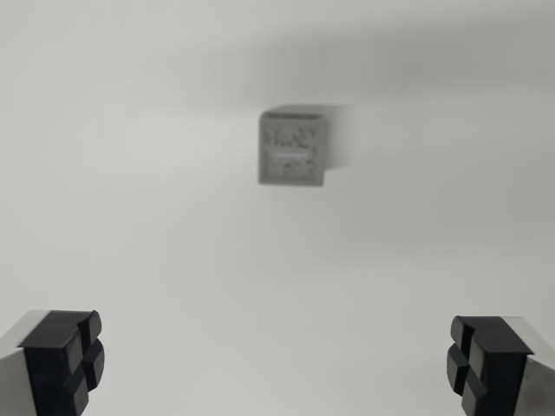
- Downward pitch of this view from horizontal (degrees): 73
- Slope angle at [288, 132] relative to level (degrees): 2
